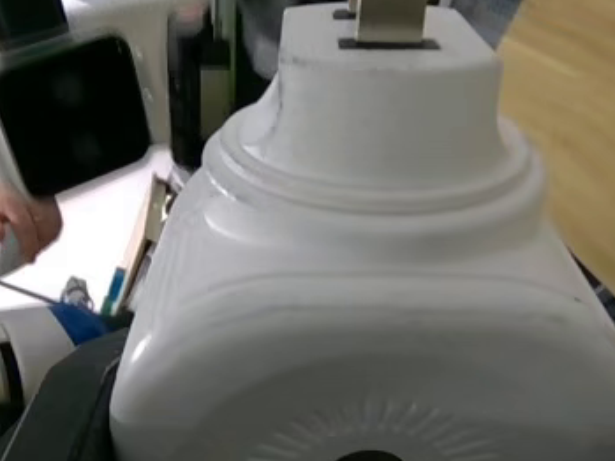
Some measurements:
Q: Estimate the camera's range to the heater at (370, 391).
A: 6.7 cm
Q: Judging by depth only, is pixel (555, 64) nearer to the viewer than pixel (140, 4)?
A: No
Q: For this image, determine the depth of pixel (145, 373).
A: 6.5 cm
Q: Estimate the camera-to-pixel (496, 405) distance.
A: 6.7 cm
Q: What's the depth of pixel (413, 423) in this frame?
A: 6.9 cm
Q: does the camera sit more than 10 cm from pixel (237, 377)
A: No
